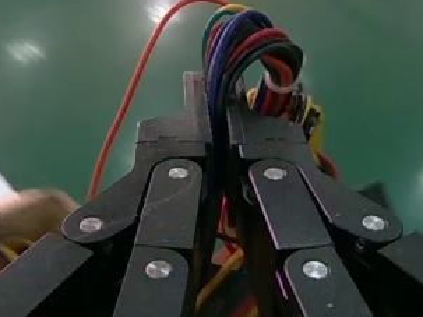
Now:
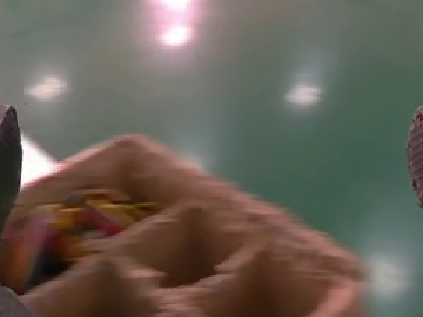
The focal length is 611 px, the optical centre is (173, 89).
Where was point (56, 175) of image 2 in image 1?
out of view
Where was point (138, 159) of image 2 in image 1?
[63, 212]
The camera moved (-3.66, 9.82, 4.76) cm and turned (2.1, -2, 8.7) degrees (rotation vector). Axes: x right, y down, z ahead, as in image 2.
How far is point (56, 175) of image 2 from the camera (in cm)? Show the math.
Match in image 1: out of view, so can't triangulate
Estimated depth ≈ 54.5 cm
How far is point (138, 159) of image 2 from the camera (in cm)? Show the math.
Match in image 1: (63, 212)
Lens distortion: small
Corrected for the turn = (63, 212) rotated by (-2.1, 2, -8.7) degrees = (106, 248)
Shift in y = 248 - 159 = 89 px
Pixels from centre = 248 - 89 = 159 px
Depth = (focal length × move down - pixels from centre × move ahead) / shift = (611 × 9.82 - 159 × 4.76) / 89 = (6000.02 - 756.84) / 89 = 5243.18 / 89 = 58.9 cm
